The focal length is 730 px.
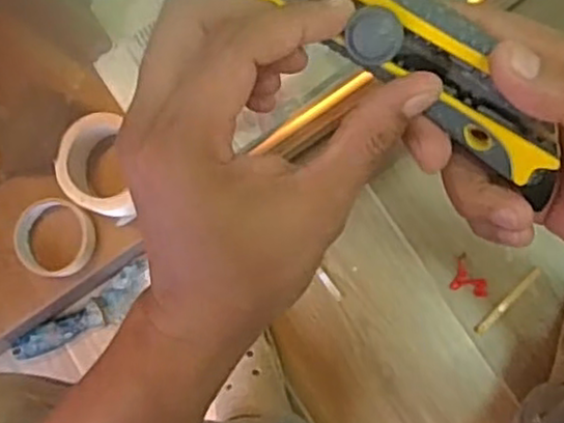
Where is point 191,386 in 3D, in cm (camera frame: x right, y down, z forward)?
(-3.7, 7.1, 29.5)

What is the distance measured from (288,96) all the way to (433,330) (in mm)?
502

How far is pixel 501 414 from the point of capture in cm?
79.3

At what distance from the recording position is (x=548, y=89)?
24.3 cm

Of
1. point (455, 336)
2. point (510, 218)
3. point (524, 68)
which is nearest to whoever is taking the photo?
point (524, 68)

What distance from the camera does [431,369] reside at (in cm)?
81.2

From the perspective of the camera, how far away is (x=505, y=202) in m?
0.280

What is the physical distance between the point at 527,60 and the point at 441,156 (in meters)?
0.048

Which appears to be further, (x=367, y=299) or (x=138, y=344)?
(x=367, y=299)

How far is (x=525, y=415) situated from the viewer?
0.736 m

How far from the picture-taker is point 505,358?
0.801 meters

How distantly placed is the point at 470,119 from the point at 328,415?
61.8cm

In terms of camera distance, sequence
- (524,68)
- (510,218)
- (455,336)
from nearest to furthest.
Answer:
(524,68) → (510,218) → (455,336)

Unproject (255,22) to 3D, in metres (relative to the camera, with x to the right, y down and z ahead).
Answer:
(-0.009, -0.063, 0.241)

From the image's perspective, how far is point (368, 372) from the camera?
0.824 meters

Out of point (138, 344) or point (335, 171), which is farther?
point (138, 344)

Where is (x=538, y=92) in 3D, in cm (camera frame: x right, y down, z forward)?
(8.6, -4.0, 24.4)

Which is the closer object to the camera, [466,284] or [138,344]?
[138,344]

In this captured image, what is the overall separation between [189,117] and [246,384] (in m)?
0.581

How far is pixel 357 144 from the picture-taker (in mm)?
263

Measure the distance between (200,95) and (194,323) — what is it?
9.5cm

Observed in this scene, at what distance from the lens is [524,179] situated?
27.5cm

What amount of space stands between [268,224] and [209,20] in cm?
7.5
